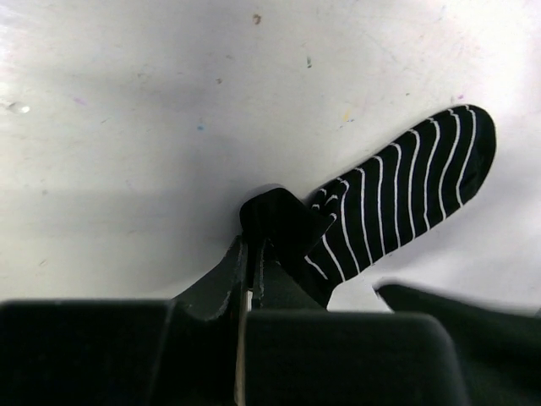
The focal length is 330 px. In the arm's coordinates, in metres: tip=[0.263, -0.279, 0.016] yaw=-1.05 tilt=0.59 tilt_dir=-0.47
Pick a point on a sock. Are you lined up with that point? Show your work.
Sock: pixel (368, 211)
Spot straight below the gripper: (248, 235)
Error right in the picture ≈ 0.068 m
Error up in the picture ≈ -0.003 m
Picture right, in the arm's axes = (cos(yaw), sin(yaw)) = (cos(-1.05), sin(-1.05)) = (0.498, -0.867)
Picture up, in the arm's axes = (-sin(yaw), cos(yaw)) = (0.867, 0.498)
Move = error right · picture right + error up · picture up = 0.068 · (0.498, -0.867) + (-0.003) · (0.867, 0.498) = (0.031, -0.060) m
Target = tip + move = (0.263, -0.279) + (0.031, -0.060) = (0.294, -0.339) m
Distance to move = √(0.031² + (-0.060)²) = 0.068 m
Lined up (within 0.02 m)? 0.068 ≥ 0.02, so no
